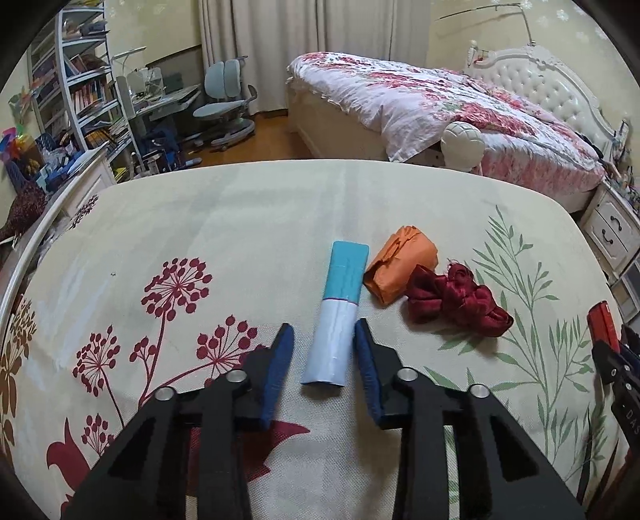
measured depth of the orange wrapper at x=400, y=268	13 cm.
the spot at x=147, y=189 depth estimate	25 cm.
camera depth of the crumpled dark red ribbon at x=456, y=300	11 cm.
point-to-point distance the crumpled dark red ribbon at x=456, y=300–the spot at x=338, y=225	10 cm.
proximity winner the spot at x=501, y=233 vs the spot at x=191, y=138	The spot at x=501, y=233.
camera depth of the spot at x=163, y=336	13 cm.
the orange wrapper at x=400, y=268 → the spot at x=191, y=138 length	261 cm.
